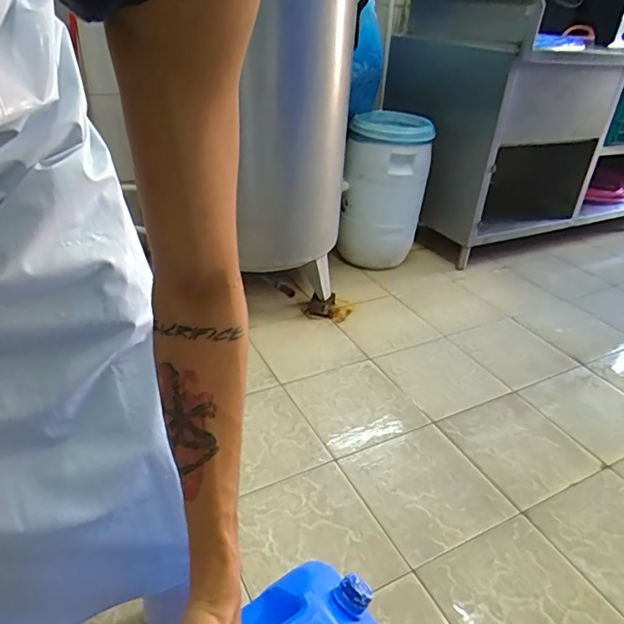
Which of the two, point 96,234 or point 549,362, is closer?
point 96,234

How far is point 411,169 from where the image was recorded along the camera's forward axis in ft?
5.47

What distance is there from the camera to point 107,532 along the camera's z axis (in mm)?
562

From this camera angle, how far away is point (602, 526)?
3.451 feet

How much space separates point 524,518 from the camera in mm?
1048

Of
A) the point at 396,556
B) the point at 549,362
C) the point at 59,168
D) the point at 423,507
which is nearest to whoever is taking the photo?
the point at 59,168

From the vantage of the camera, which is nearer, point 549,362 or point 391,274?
point 549,362

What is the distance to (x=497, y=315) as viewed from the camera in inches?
65.89

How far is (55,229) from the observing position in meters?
0.44

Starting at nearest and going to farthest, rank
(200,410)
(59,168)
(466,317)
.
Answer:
(200,410), (59,168), (466,317)

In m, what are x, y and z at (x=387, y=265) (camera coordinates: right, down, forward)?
(0.289, -0.177, 1.905)

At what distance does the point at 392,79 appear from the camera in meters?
1.94

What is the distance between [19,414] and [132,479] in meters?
0.14

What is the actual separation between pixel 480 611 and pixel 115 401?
76.4cm

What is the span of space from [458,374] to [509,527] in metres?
0.45

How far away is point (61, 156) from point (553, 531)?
1.10 m

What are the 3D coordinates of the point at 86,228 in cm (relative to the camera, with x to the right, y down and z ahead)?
(-21.2, -7.9, 47.0)

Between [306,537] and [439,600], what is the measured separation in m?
0.26

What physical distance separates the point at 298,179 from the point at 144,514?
1.14 m

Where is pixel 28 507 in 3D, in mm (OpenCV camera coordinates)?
(-291, 200, 512)

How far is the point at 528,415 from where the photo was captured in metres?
1.33

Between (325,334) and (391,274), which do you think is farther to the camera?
(391,274)

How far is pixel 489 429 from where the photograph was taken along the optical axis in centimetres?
124.5
